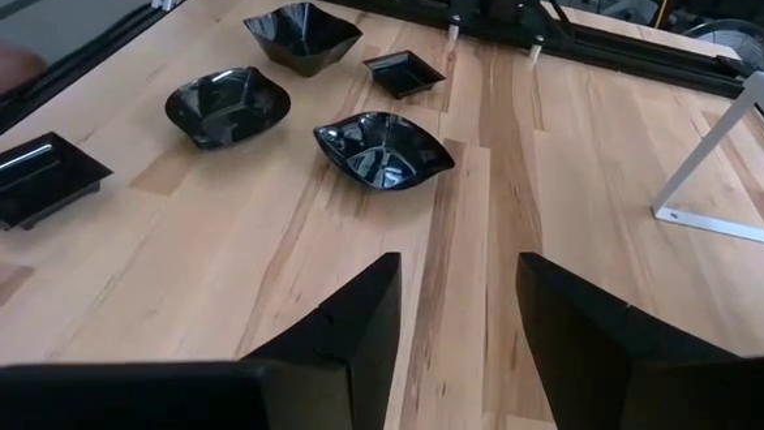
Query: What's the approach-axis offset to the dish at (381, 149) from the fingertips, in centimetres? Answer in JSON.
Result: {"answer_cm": 23.7}
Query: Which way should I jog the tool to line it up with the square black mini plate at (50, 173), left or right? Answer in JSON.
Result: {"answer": "left"}
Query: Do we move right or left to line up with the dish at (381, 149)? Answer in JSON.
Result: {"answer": "left"}
